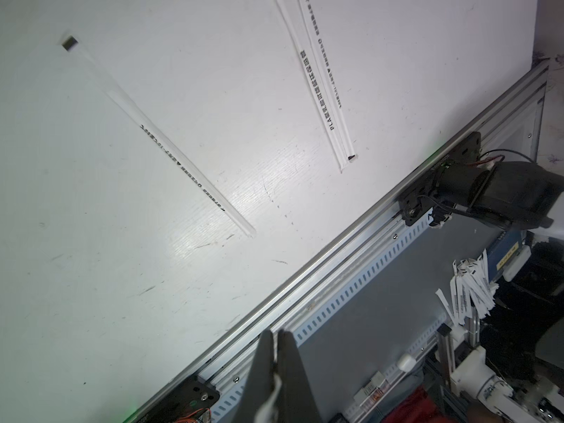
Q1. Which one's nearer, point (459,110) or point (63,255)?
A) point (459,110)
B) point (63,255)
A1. B

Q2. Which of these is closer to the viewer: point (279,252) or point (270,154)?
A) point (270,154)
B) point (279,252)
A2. A

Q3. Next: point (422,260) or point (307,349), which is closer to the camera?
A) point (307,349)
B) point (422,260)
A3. A

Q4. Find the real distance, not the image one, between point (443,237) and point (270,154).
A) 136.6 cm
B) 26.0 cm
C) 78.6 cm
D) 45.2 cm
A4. D

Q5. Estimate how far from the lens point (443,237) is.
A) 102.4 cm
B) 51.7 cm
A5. B

